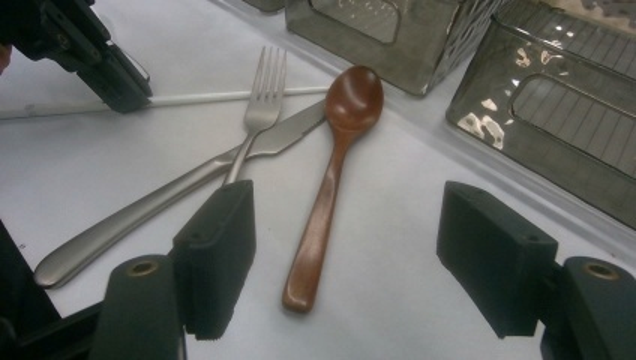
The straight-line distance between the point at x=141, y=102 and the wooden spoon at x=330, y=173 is 14 centimetres.
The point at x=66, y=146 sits 21 centimetres from the camera.
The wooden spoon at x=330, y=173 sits 20 centimetres from the camera.
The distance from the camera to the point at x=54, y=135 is 22 centimetres.
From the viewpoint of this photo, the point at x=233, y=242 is 8 centimetres away.
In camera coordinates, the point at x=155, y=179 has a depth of 20 centimetres.
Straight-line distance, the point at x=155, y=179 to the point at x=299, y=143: 9 centimetres.
